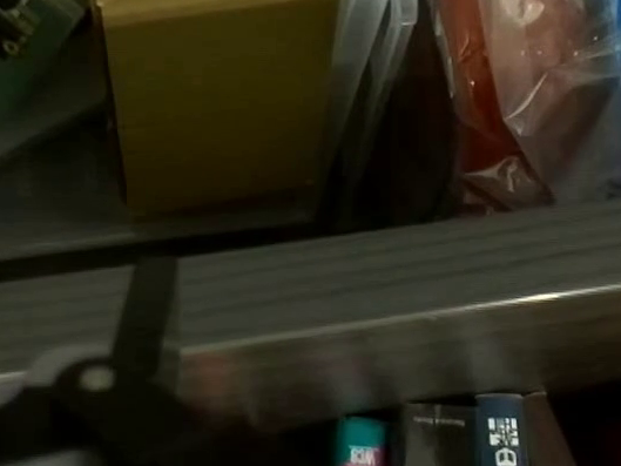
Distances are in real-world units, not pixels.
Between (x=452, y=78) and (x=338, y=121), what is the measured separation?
0.067m

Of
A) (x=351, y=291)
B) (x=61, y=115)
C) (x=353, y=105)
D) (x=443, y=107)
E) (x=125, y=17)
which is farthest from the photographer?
(x=61, y=115)

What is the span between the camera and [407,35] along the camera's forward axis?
1.206ft

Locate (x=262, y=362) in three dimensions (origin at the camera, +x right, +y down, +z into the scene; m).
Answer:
(-0.013, 0.035, 0.235)

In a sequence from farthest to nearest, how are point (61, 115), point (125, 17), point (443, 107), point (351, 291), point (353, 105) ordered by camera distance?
point (61, 115) → point (353, 105) → point (443, 107) → point (125, 17) → point (351, 291)

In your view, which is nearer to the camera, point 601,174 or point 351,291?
point 351,291

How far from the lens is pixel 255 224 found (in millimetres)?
471

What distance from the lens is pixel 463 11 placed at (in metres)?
0.365

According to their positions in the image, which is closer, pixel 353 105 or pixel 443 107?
pixel 443 107

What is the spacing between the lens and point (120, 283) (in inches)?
8.51

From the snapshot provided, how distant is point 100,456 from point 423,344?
0.518 ft

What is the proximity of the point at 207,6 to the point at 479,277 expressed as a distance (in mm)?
172

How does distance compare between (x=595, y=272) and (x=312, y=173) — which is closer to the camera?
(x=595, y=272)

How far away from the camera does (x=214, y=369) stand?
234 millimetres

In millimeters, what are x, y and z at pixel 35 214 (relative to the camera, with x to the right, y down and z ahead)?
(-172, -12, 528)

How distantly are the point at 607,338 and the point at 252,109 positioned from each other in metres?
0.182

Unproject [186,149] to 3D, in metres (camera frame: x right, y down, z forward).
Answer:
(-0.059, -0.039, 0.401)

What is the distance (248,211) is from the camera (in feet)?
1.503

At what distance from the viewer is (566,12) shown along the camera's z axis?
0.362 m

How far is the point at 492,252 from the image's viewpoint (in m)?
0.224

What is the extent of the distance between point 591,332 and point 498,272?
7.5 centimetres

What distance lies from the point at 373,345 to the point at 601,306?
63 mm

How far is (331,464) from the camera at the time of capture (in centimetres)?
38.2
